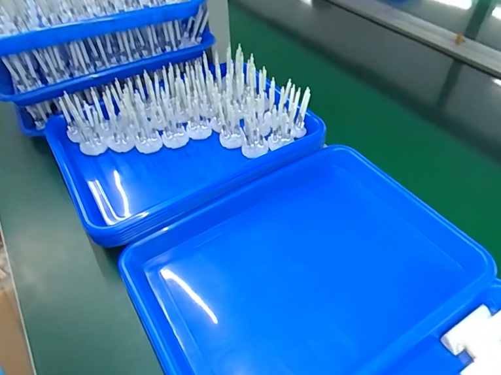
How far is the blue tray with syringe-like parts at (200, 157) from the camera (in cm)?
52.6
